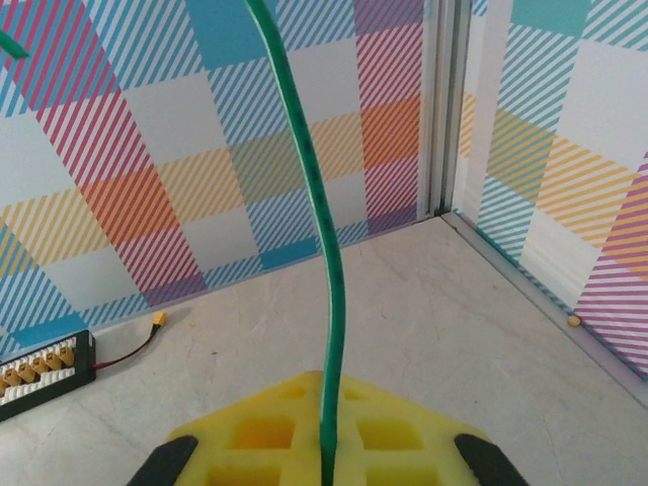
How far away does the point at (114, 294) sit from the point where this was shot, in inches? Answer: Approx. 21.5 in
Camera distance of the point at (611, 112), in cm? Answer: Approx. 33.2 cm
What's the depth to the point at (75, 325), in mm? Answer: Approx. 554 mm
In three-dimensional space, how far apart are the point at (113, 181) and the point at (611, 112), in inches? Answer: Approx. 19.7 in
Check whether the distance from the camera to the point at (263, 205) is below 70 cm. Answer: Yes
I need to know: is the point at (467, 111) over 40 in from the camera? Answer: No
